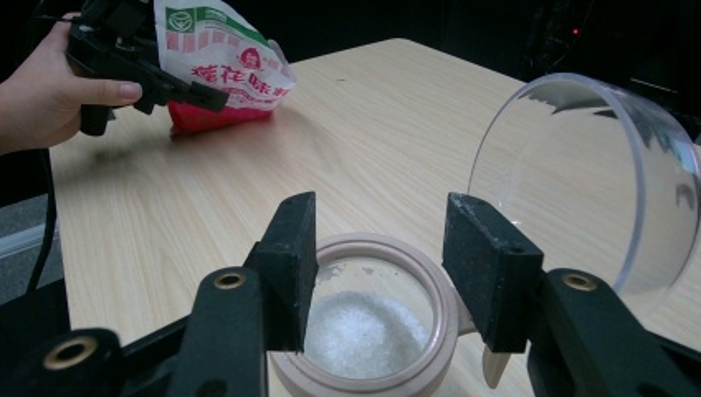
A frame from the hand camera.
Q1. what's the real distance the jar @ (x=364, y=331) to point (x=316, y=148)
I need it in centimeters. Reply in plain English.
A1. The distance separating the jar @ (x=364, y=331) and point (x=316, y=148) is roughly 26.9 centimeters.

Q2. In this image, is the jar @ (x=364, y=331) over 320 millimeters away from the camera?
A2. No

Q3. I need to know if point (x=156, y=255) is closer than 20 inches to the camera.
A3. Yes

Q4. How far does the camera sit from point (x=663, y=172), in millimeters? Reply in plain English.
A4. Point (x=663, y=172) appears at a camera distance of 76 millimeters.

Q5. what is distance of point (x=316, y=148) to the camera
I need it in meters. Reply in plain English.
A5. From the viewpoint of this photo, point (x=316, y=148) is 0.404 meters away.

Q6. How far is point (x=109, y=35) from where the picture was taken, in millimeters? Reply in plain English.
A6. From the lens, point (x=109, y=35) is about 310 millimeters away.

